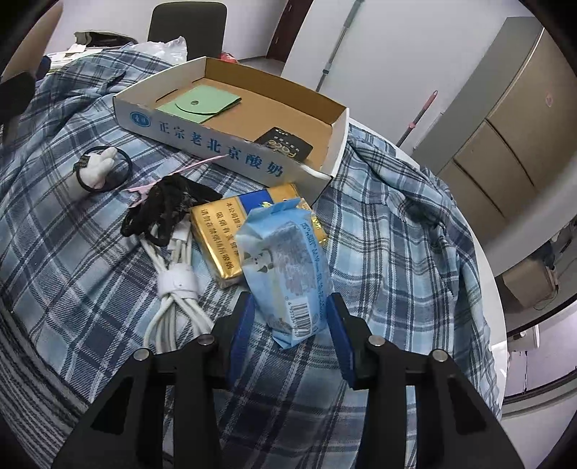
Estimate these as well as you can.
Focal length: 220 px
The light blue tissue pack wider than 3 cm?
Yes

Up or down in the image: which way must the blue plaid cloth at (383,212) move to reach the cardboard box at (273,101)?
Up

Should the blue plaid cloth at (383,212) be slid right or left to be centred horizontally, assuming the camera doesn't move?
Left

Which horizontal direction in the frame leads the cardboard box at (273,101) to the blue plaid cloth at (383,212)?
Right

Toward which side of the frame must the light blue tissue pack be moved to get to the blue plaid cloth at (383,212)? Say left or right.
Right

Considering only the image's vertical axis, to reach the light blue tissue pack, which way does the cardboard box at (273,101) need to move?
Down

For the cardboard box at (273,101) to reach the light blue tissue pack, which depth direction relative to the camera is needed: farther or closer?
Closer

